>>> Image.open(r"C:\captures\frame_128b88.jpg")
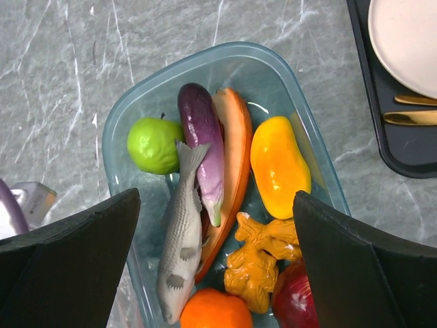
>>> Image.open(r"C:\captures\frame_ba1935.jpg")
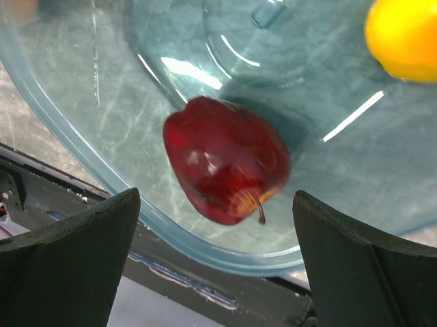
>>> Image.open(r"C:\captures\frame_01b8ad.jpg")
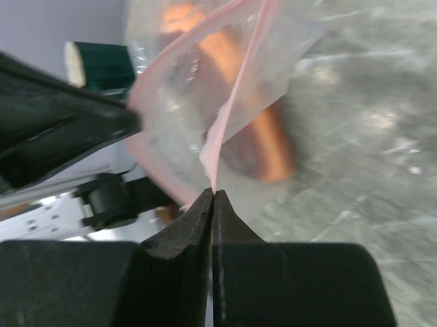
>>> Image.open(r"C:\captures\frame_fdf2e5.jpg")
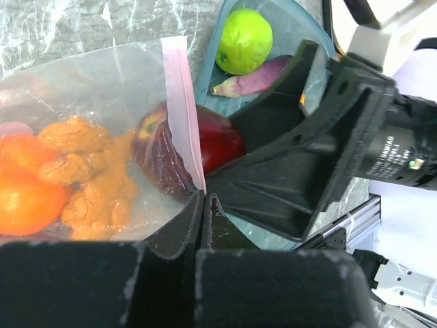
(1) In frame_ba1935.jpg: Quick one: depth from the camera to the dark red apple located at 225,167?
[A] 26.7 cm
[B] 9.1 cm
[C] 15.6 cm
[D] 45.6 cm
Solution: [C] 15.6 cm
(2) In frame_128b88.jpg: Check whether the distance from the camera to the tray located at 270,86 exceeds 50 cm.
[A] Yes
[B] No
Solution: [B] No
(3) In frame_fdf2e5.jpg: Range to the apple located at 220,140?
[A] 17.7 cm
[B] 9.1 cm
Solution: [A] 17.7 cm
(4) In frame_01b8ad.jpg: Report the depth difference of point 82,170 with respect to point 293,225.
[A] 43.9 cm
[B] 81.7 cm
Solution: [A] 43.9 cm
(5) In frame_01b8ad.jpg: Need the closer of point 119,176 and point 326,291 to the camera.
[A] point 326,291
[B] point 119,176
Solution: [A] point 326,291
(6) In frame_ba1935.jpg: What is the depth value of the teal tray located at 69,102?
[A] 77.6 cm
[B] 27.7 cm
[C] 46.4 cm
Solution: [B] 27.7 cm
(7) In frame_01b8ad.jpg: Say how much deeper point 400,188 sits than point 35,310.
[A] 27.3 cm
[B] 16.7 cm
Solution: [B] 16.7 cm
